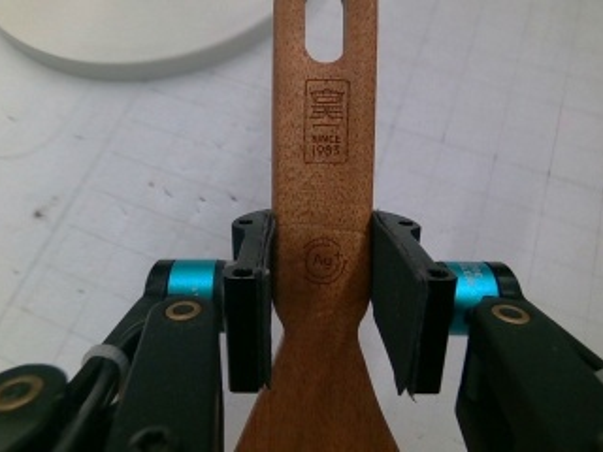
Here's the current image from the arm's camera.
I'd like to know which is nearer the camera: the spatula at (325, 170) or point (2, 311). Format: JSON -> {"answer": "spatula at (325, 170)"}
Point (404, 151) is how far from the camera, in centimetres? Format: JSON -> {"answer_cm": 19.2}
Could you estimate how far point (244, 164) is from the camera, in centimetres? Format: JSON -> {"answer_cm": 18.9}
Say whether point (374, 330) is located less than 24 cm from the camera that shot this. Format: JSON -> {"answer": true}
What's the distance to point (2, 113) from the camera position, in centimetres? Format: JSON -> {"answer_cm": 20.0}
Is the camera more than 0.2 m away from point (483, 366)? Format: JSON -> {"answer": false}
